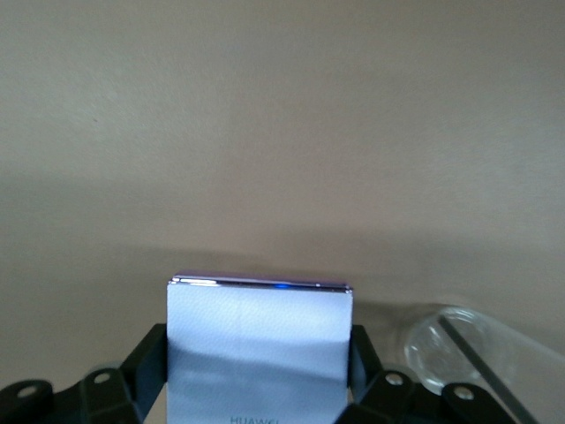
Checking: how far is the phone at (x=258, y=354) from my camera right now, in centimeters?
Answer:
13
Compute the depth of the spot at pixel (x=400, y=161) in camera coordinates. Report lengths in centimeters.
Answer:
21
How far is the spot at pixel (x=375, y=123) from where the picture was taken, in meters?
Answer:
0.21
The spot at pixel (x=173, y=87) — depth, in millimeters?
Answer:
208
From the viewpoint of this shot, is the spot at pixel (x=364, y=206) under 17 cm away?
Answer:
No.
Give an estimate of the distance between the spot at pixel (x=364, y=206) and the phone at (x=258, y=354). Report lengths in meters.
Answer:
0.12
